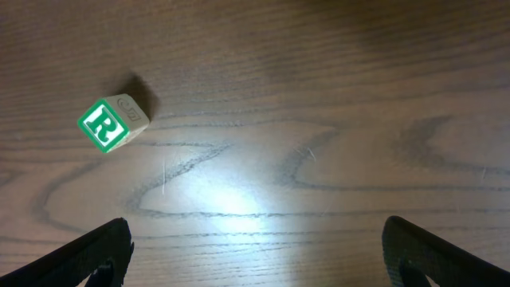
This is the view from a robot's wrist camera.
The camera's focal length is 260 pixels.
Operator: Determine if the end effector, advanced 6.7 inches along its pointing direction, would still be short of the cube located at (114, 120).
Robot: nope
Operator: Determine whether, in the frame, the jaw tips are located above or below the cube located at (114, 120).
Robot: In the frame, the jaw tips are below the cube located at (114, 120).
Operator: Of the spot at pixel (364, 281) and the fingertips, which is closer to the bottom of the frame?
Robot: The spot at pixel (364, 281) is closer to the bottom edge than the fingertips.
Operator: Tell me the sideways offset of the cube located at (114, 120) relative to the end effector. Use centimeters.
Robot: Roughly 9.5 centimeters to the left for the cube located at (114, 120).
